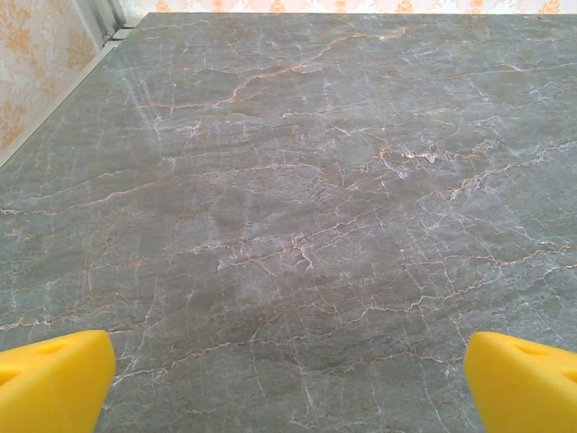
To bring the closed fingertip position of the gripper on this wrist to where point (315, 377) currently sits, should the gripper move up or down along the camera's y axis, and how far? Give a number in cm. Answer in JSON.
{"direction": "down", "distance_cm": 3.5}

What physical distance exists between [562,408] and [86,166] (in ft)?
0.91

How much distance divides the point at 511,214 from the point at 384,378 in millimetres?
121

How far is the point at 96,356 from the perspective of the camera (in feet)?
0.29

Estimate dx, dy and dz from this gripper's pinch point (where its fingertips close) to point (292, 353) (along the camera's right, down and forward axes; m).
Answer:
(0.003, 0.027, 0.068)

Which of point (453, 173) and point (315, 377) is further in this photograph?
point (453, 173)

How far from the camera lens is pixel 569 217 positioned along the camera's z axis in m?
0.20

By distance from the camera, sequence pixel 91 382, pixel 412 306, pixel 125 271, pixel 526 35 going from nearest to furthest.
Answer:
pixel 91 382, pixel 412 306, pixel 125 271, pixel 526 35

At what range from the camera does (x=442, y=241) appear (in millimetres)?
192

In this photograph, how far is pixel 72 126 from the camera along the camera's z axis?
0.28 m

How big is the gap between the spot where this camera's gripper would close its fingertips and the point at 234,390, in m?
0.08

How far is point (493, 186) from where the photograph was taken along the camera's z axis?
213 mm

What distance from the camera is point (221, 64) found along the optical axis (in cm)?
32.5

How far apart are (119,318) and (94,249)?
0.167 ft

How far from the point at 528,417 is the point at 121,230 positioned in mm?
207

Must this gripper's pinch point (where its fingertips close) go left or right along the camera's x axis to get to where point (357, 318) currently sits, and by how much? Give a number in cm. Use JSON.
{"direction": "right", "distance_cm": 3.4}

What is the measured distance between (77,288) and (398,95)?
257 millimetres

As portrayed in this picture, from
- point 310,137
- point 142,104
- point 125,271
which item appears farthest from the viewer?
point 142,104

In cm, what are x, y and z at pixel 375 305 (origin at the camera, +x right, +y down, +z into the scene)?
(4.5, 4.3, 17.3)

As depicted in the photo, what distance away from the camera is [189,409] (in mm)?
150

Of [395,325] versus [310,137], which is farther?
[310,137]

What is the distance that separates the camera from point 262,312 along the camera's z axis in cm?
17.4

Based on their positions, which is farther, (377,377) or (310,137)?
(310,137)

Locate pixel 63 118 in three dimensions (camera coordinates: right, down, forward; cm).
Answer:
(-18.2, -8.1, 29.0)

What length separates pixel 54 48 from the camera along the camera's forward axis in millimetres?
378

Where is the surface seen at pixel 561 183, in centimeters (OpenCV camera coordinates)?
(16.7, -2.0, 21.1)

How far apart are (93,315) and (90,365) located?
108 millimetres
